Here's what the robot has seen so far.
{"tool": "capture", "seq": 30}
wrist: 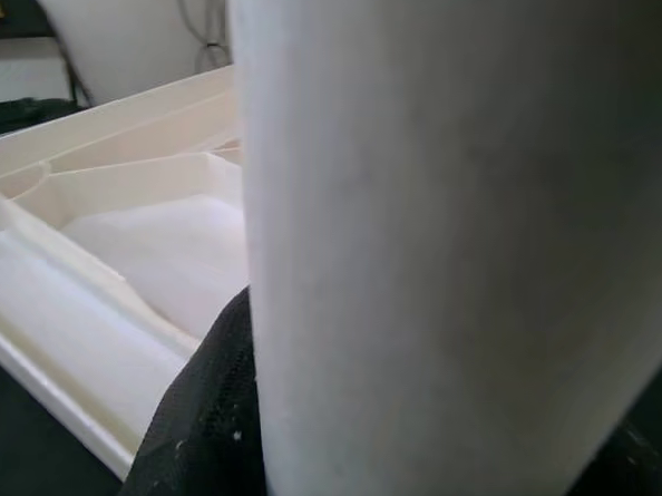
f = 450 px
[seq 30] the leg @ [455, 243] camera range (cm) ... 5
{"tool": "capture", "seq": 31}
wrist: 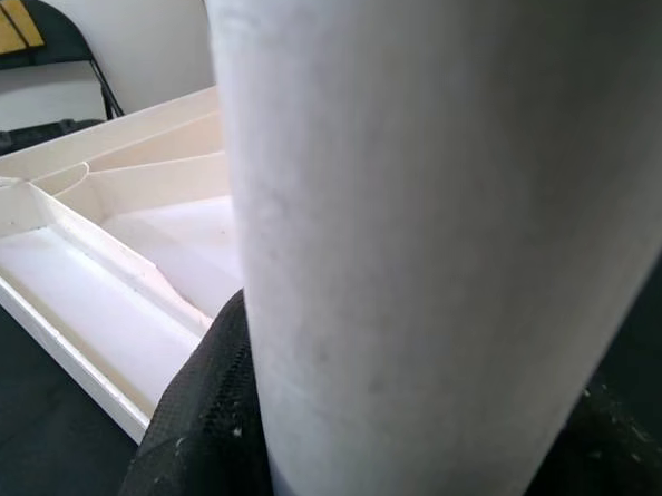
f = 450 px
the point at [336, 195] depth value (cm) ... 5
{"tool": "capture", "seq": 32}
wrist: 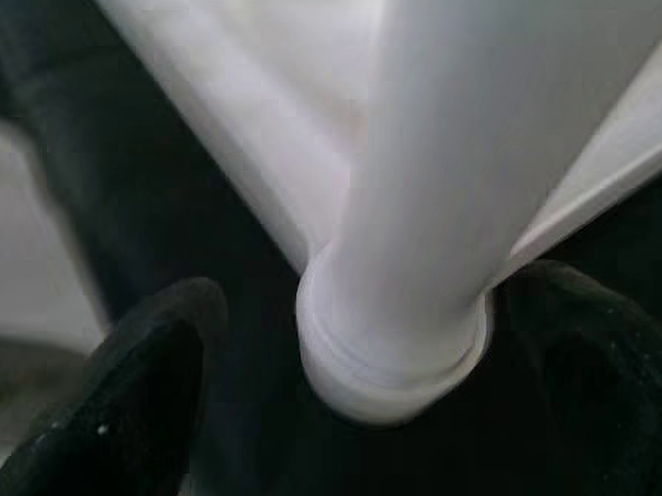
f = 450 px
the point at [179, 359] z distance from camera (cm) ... 7
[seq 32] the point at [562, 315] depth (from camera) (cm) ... 8
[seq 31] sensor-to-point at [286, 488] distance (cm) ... 6
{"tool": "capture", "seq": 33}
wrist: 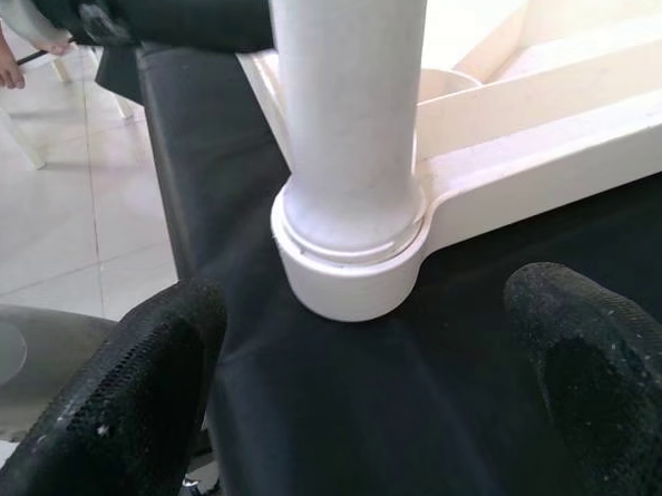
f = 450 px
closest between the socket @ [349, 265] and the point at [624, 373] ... point at [624, 373]
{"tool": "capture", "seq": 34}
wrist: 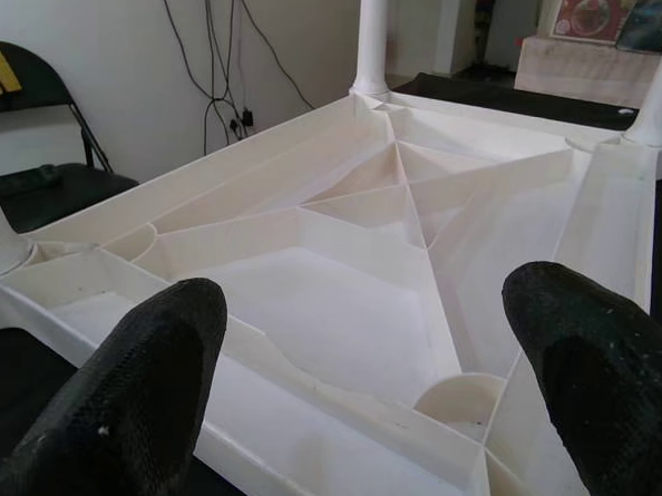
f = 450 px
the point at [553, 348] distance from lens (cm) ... 8
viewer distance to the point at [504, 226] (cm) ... 32
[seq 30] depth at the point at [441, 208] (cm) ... 5
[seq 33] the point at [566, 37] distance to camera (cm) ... 27
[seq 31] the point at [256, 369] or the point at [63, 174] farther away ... point at [63, 174]
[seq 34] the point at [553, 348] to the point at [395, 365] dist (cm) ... 12
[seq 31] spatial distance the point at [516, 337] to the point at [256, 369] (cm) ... 3
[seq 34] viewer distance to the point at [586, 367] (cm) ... 7
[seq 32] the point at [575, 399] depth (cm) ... 8
